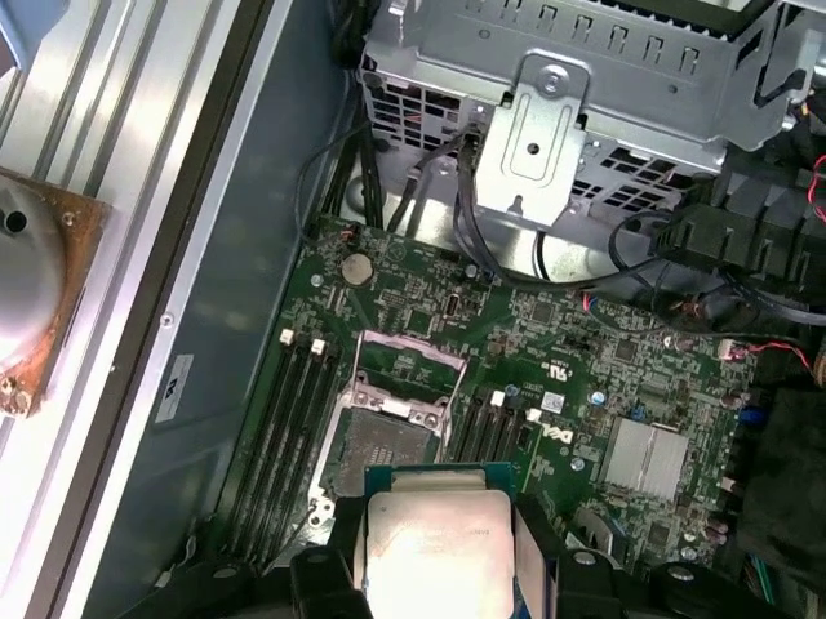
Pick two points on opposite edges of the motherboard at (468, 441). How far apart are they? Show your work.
True size ≈ 30.3 cm
Endpoints: (259, 378), (715, 517)
Apparent size = sqrt((715 - 259)^2 + (517 - 378)^2) = 477 px
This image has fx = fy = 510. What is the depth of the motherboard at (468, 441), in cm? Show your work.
Depth = focal length * true size / apparent size = 510 * 30.3 / 477 = 32.4 cm
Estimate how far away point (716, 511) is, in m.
0.321
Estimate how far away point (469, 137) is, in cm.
28.0
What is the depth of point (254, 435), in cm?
32.3
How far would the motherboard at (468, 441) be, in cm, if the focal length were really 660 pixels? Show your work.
Depth = focal length * true size / apparent size = 660 * 30.3 / 477 = 41.9 cm
